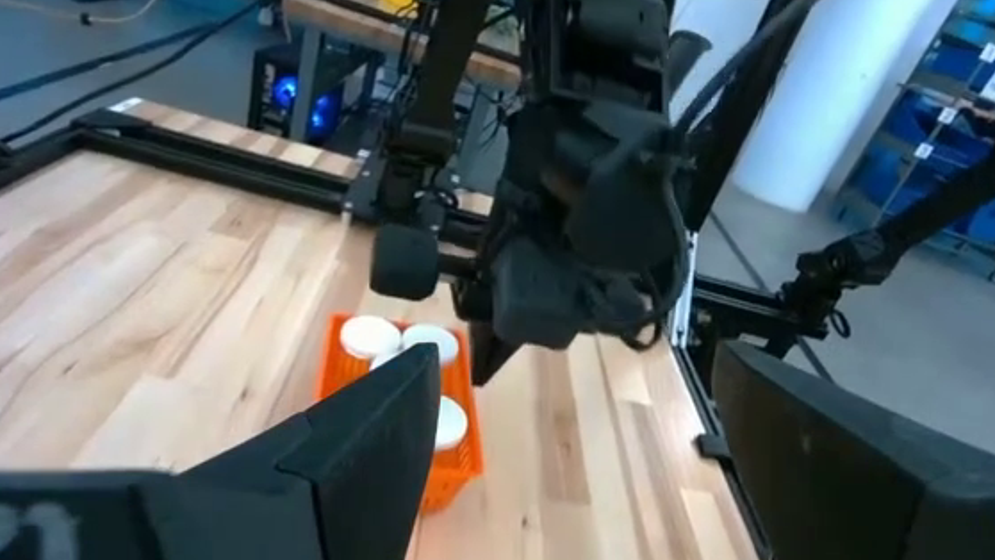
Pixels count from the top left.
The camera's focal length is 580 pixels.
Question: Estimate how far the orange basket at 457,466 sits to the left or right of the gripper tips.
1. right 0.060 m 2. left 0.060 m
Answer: 2.

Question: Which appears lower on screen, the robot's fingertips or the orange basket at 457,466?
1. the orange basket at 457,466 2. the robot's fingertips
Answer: 1.

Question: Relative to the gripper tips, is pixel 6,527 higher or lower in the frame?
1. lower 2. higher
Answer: 1.

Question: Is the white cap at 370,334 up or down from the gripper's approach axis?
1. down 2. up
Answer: 1.

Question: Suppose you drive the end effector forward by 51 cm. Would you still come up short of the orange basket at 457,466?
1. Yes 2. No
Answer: 2.

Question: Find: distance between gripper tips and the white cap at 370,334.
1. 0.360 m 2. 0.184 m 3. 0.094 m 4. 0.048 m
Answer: 1.

